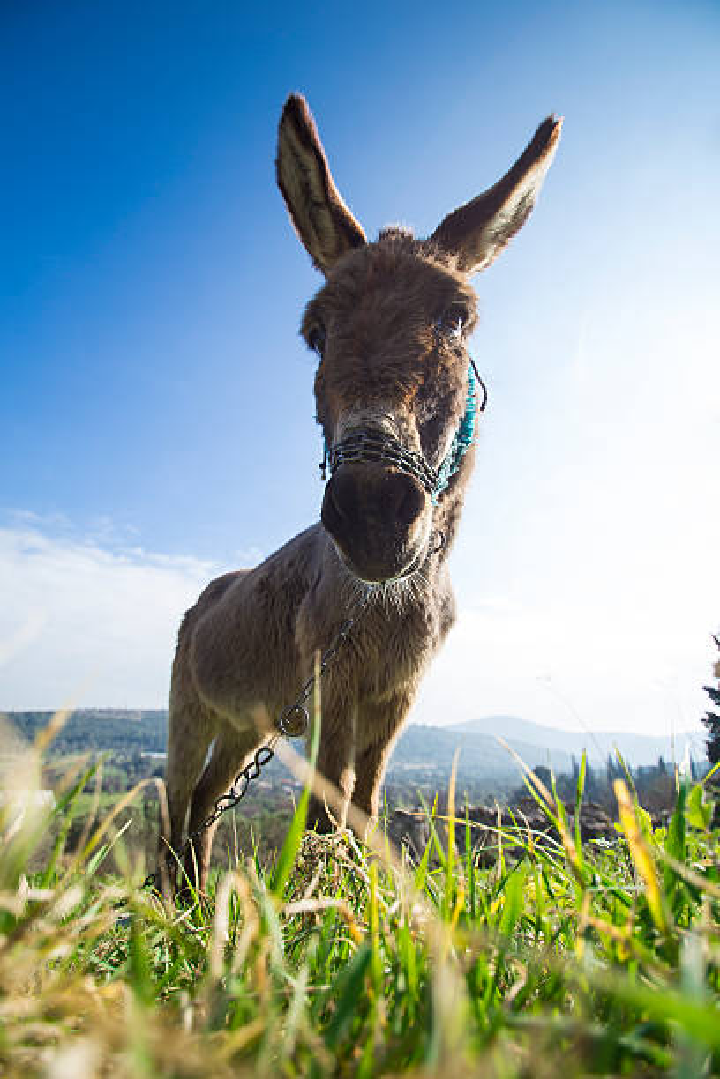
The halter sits 0.699 meters from the camera.
